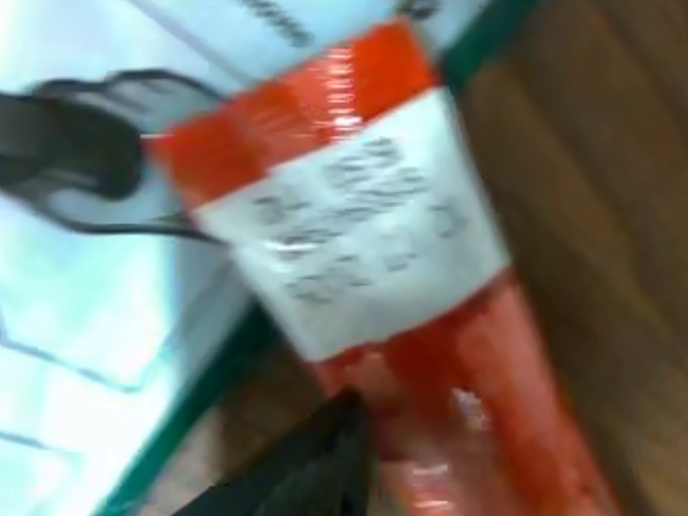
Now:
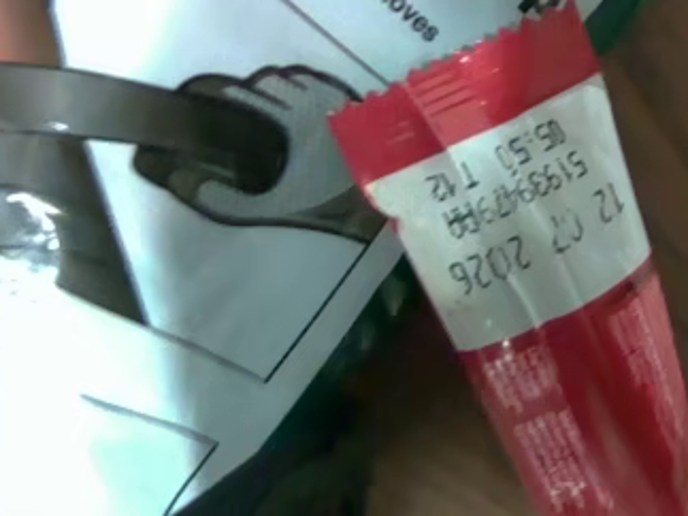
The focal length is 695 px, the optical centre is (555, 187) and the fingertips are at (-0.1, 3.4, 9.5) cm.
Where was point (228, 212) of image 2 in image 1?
[89, 219]
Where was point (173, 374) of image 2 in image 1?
[31, 388]
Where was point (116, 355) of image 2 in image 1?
out of view
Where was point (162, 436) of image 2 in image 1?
[27, 453]
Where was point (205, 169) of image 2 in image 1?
[59, 177]
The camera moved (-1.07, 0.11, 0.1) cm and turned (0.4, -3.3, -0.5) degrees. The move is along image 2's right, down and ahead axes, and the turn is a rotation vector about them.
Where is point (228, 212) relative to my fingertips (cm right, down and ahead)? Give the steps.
Same point in image 1: (89, 219)
Lens distortion: small
Corrected for the turn = (89, 219) rotated by (-0.4, 3.3, 0.5) degrees = (145, 219)
Disparity in x = 145 - 228 = -83 px
Pixels from centre = 145 - 555 = -410 px
Depth = (focal length · move right - pixels from centre · move ahead) / disparity = (695 · (-1.07) - (-410) · 0.1) / (-83) = (-743.65 - (-41)) / (-83) = -702.65 / (-83) = 8.5 cm
Right of the camera = (x - centre x) · depth / focal length = (228 - 555) · 8.5 / 695 = -4.0 cm
Down from the camera = (y - centre y) · depth / focal length = (212 - 187) · 8.5 / 695 = 0.3 cm
From the fingertips = (right, down, depth) - fingertips = (-4.0, 0.3, 8.5) - (-0.1, 3.4, 9.5) = (-3.9, -3.1, -1.0) cm
If I closed now, would that point be between the fingertips? no
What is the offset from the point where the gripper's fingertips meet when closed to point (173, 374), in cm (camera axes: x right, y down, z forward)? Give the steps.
Same point in image 1: (31, 388)
Lens distortion: small
Corrected for the turn = (31, 388) rotated by (-0.4, 3.3, 0.5) degrees = (89, 381)
Disparity in x = 89 - 173 = -84 px
Pixels from centre = 89 - 555 = -466 px
Depth = (focal length · move right - pixels from centre · move ahead) / disparity = (695 · (-1.07) - (-466) · 0.1) / (-84) = (-743.65 - (-46.6)) / (-84) = -697.05 / (-84) = 8.3 cm
Right of the camera = (x - centre x) · depth / focal length = (173 - 555) · 8.3 / 695 = -4.6 cm
Down from the camera = (y - centre y) · depth / focal length = (374 - 187) · 8.3 / 695 = 2.2 cm
From the fingertips = (right, down, depth) - fingertips = (-4.6, 2.2, 8.3) - (-0.1, 3.4, 9.5) = (-4.5, -1.2, -1.2) cm
If I closed now, would that point be between the fingertips? maybe
